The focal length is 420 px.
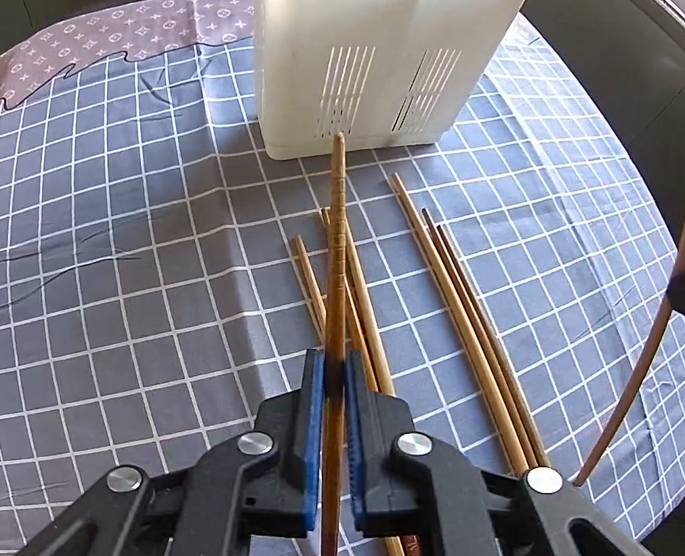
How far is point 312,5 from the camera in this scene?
155 millimetres

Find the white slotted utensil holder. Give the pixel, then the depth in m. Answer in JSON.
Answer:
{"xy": [383, 42], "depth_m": 0.186}

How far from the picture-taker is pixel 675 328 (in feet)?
0.92

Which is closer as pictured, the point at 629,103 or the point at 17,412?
the point at 17,412

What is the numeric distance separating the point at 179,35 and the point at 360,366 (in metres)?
0.34

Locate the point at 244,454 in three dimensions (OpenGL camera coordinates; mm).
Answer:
(-19, -36, -77)

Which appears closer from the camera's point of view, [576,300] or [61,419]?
[61,419]

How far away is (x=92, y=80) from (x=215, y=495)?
340mm

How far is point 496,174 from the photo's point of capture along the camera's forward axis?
0.30 meters

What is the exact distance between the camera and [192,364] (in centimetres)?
21.0

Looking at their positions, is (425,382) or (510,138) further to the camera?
(510,138)

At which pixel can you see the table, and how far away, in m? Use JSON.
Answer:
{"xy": [98, 252], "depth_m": 0.222}

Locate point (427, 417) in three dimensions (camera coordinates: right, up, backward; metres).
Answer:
(0.048, -0.078, -0.221)

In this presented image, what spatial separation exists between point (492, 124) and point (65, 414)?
1.216 ft

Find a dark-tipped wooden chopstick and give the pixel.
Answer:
[335,238]

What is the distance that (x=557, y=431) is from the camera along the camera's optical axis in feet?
0.75

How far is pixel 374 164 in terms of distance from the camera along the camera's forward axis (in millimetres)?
278

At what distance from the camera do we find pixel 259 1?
170 mm

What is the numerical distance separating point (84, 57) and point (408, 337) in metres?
0.35

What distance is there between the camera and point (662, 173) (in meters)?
0.66
